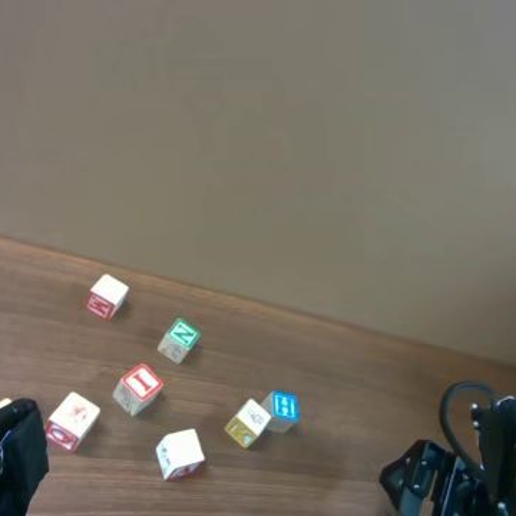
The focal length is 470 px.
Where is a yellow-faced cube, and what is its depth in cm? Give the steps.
Position in the image: (248, 423)
Opposite edges: (235, 439), (261, 409)
Apparent size = √((261 - 235)² + (439 - 409)²) = 40 px
True size ≈ 4.0 cm
Depth = focal length × true size / apparent size = 470 × 4.0 / 40 = 47.0 cm
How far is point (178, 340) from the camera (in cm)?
49.4
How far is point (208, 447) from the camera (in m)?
0.458
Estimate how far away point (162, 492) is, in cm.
40.6
